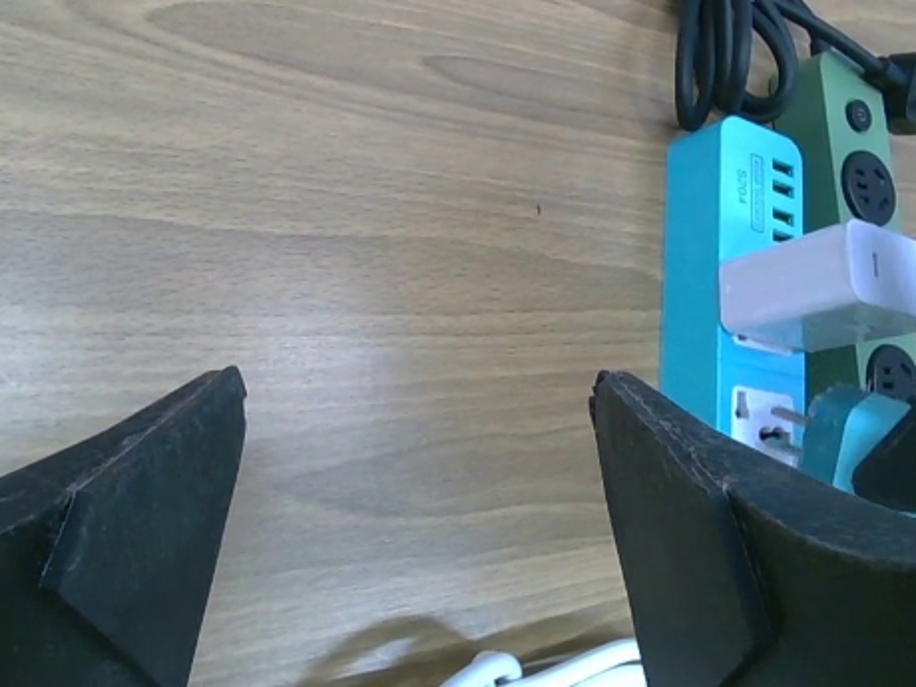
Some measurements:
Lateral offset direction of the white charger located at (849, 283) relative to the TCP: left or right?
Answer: right
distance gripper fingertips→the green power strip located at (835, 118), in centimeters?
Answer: 28.6 centimeters
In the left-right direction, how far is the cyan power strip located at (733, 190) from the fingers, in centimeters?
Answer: right 11.9 centimeters
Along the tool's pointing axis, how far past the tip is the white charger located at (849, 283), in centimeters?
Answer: 7.8 centimeters
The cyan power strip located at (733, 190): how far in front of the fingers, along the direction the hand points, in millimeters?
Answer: 146 millimeters
